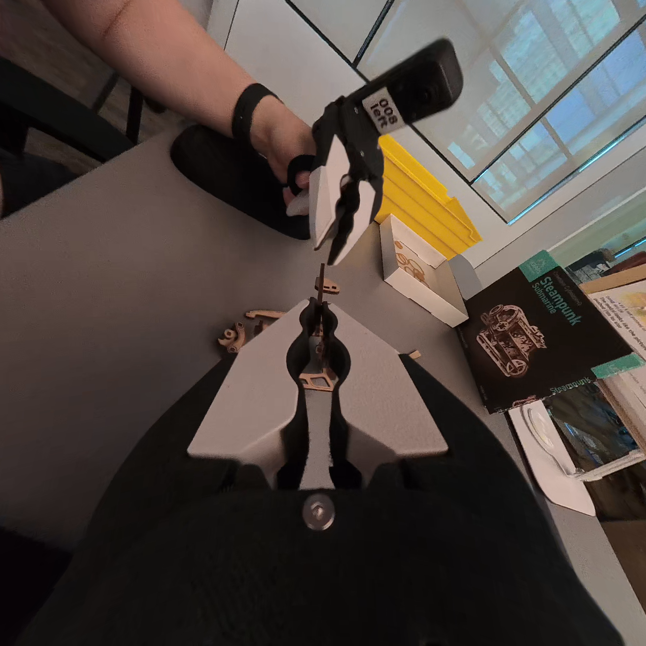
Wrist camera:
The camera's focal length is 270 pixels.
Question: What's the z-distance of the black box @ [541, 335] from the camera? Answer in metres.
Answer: It's about 0.365 m away.

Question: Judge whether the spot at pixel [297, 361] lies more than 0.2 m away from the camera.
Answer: no

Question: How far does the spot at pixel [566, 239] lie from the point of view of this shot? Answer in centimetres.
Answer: About 265.9 cm.

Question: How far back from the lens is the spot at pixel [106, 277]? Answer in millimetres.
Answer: Close to 184 mm.

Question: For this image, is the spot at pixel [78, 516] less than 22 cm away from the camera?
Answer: yes

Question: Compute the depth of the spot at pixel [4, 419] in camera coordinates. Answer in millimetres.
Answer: 123 mm.

